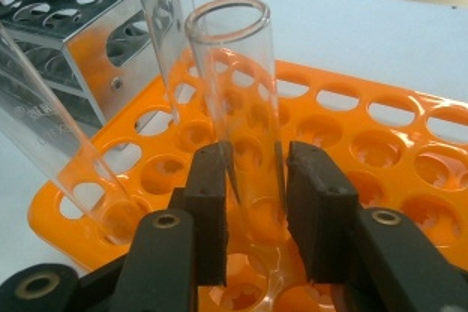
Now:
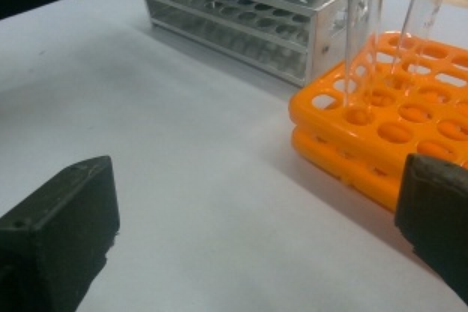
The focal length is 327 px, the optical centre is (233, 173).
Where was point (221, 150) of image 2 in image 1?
out of view
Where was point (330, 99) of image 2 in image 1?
[97, 189]
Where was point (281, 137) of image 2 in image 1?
hidden
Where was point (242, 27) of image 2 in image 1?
[4, 68]
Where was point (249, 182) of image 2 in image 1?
out of view
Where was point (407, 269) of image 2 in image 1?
out of view
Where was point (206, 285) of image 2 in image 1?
out of view
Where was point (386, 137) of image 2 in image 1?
hidden
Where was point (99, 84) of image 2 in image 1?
out of view
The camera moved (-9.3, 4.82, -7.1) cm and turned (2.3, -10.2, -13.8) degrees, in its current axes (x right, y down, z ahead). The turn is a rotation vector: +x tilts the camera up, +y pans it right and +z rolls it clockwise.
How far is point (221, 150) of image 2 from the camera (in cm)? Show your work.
In image 1: out of view, so can't triangulate
Depth by eye ≈ 25.0 cm
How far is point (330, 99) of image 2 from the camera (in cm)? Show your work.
In image 1: (97, 189)
Lens distortion: small
Without the rotation = (97, 189) rotated by (-2.3, 10.2, 13.8) degrees = (159, 176)
Disparity in x = 159 − 330 = -171 px
Pixels from centre = 159 − 233 = -74 px
Depth = (focal length × move right − pixels from centre × move ahead) ÷ disparity = (327 × (-9.3) − (-74) × (-7.1)) ÷ (-171) = (-3041.1 − 525.4) ÷ (-171) = -3566.5 ÷ (-171) = 20.9 cm
